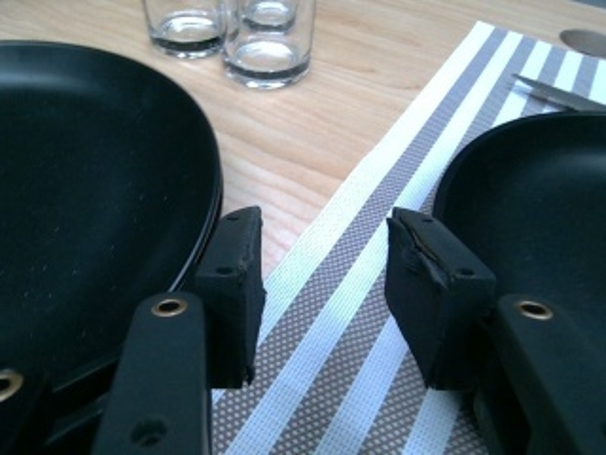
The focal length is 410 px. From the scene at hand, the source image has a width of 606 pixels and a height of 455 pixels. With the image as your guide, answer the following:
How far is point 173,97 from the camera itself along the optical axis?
183 millimetres

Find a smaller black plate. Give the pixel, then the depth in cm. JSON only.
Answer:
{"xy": [591, 207], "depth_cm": 19.4}

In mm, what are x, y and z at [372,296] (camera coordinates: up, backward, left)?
(-27, -164, -27)

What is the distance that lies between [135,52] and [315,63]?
0.124 m

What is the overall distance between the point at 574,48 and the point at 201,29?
0.285 metres

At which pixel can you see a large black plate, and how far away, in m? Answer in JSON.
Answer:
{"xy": [33, 171], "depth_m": 0.171}

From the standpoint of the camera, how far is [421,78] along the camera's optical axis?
27.8cm

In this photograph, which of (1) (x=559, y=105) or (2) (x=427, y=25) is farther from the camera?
(2) (x=427, y=25)

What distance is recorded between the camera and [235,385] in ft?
0.256

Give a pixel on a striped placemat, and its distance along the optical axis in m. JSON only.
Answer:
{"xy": [364, 275], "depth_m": 0.170}

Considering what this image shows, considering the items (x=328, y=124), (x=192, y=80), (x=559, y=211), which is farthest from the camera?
(x=192, y=80)

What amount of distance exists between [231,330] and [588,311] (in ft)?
0.481

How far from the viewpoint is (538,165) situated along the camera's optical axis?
0.203m

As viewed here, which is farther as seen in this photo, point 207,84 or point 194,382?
point 207,84

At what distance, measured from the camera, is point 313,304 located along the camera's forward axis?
6.28 inches

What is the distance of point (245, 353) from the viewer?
0.253 ft

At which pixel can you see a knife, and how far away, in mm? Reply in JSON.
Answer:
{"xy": [561, 95], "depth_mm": 263}

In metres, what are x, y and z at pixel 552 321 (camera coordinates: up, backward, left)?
(-0.015, -0.065, -0.039)

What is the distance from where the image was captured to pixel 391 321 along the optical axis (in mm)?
158

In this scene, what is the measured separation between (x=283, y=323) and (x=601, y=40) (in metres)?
0.361

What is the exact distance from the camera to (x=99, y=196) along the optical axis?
0.164m
